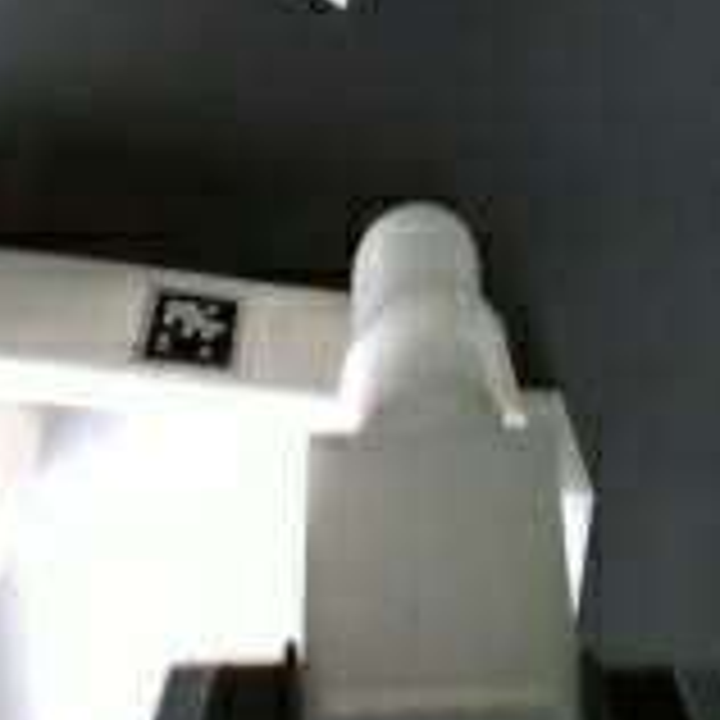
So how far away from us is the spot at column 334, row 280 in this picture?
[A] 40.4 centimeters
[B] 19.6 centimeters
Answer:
B
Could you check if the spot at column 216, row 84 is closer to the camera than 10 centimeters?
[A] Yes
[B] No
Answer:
B
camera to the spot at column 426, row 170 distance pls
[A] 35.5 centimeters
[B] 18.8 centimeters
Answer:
B
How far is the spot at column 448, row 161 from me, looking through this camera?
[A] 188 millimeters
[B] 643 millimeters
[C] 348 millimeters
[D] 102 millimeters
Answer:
A
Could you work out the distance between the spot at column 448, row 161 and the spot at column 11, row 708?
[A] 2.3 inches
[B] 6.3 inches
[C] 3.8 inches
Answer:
B
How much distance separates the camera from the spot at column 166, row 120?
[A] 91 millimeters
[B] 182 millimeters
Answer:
B
